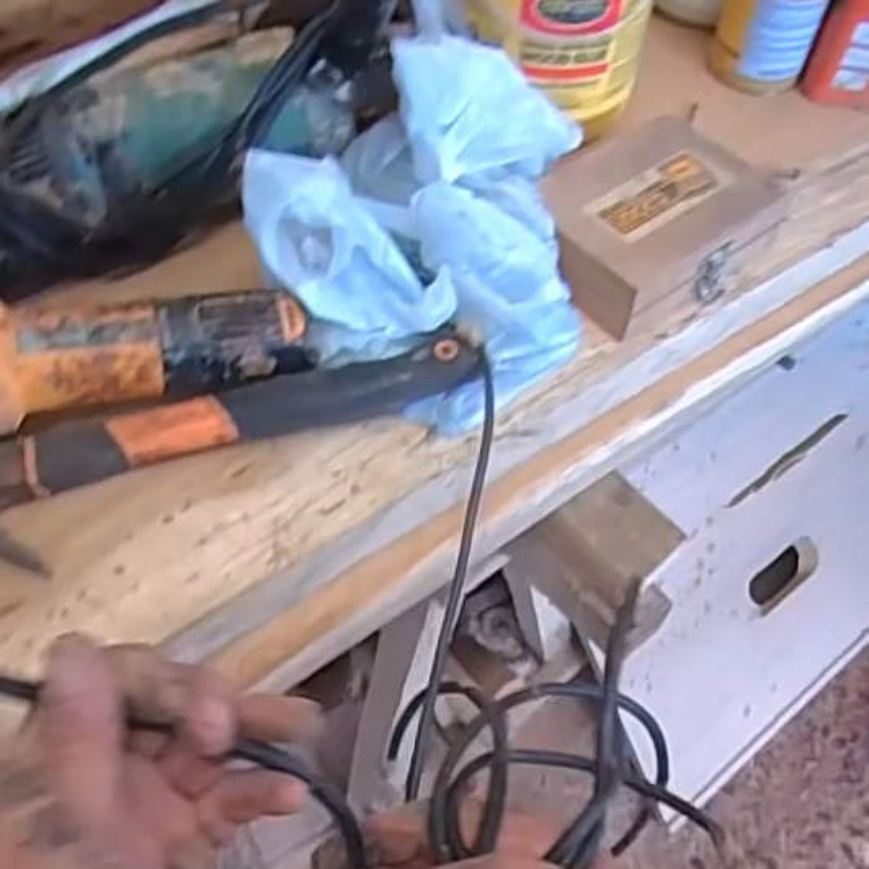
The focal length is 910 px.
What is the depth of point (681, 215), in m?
0.63
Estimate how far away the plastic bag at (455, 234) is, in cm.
60.4
